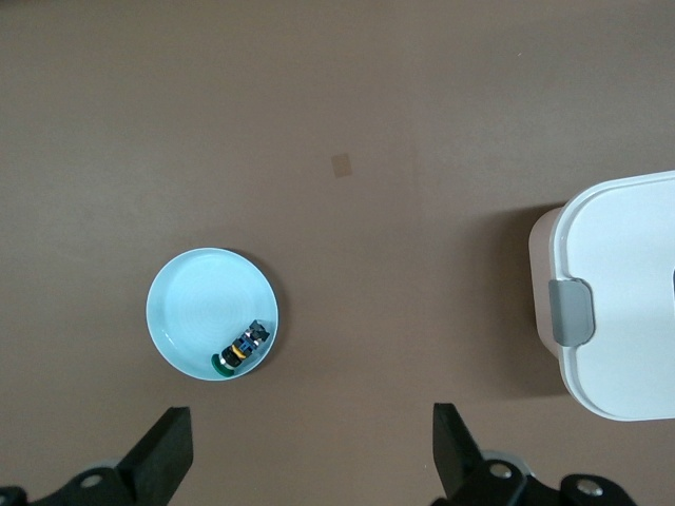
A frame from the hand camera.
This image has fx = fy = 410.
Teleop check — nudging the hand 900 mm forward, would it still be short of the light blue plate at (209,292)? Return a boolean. False
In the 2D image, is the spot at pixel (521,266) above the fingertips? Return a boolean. True
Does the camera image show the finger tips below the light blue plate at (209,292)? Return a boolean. True
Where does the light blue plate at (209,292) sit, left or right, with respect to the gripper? left
